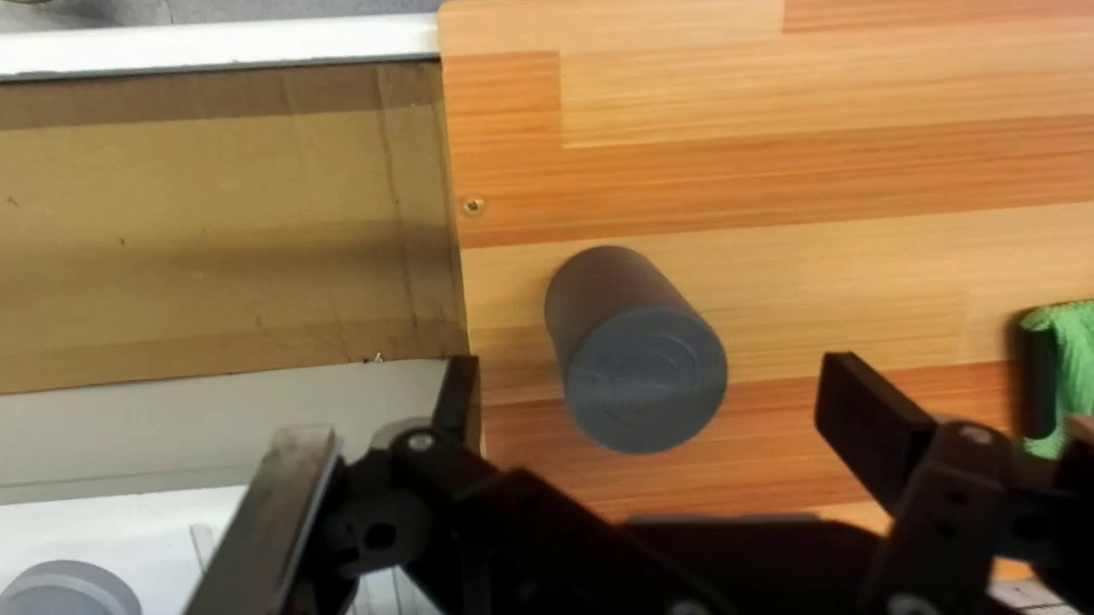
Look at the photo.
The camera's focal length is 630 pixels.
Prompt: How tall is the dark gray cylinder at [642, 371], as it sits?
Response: 0.070 meters.

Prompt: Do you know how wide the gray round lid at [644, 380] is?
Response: 0.041 meters.

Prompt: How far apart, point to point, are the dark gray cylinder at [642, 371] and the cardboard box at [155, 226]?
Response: 0.251 meters.

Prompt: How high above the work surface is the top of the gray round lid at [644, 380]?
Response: 0.070 meters.

